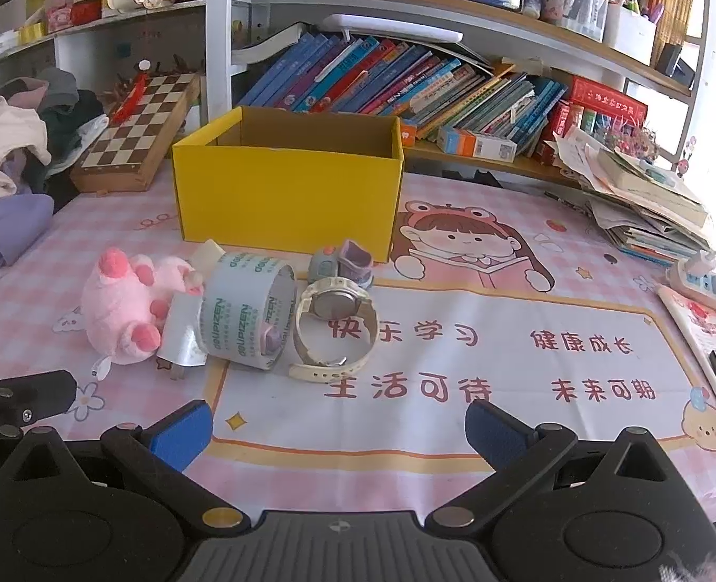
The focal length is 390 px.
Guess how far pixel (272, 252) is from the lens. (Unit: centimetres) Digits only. 42.5
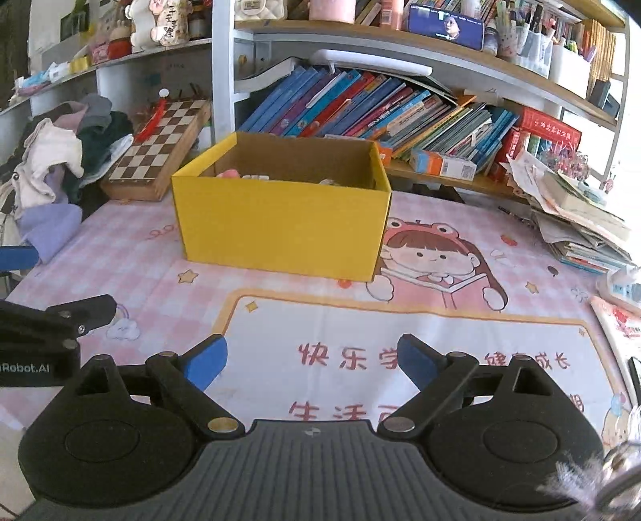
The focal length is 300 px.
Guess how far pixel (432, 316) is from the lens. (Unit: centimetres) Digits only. 31.6
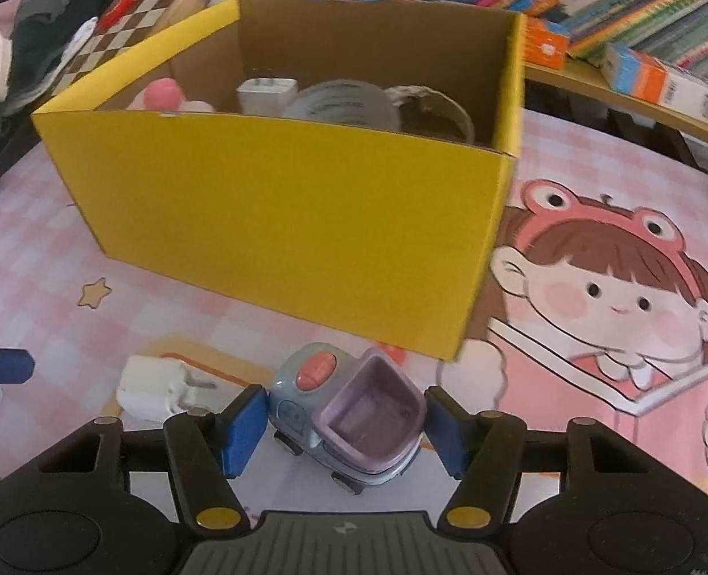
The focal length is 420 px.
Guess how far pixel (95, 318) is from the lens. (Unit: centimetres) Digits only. 22.8
